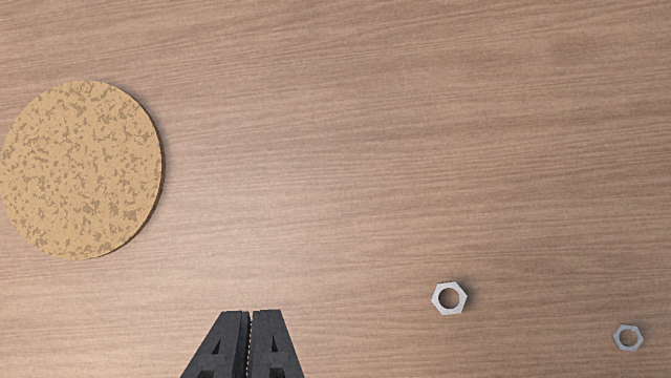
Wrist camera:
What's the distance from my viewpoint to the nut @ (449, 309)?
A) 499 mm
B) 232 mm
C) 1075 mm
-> B)
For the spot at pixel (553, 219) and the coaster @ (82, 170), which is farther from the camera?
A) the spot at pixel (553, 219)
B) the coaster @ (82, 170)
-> B)
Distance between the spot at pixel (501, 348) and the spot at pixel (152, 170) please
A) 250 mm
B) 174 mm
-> B)
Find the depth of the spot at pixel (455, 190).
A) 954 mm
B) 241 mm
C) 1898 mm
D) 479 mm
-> B)
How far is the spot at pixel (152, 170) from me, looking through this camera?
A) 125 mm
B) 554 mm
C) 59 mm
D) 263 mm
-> D)
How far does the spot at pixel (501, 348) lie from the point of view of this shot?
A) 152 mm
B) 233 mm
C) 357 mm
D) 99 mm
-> B)
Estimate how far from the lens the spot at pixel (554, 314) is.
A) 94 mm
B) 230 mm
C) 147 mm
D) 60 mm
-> B)
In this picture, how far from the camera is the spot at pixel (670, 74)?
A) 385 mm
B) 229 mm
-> B)
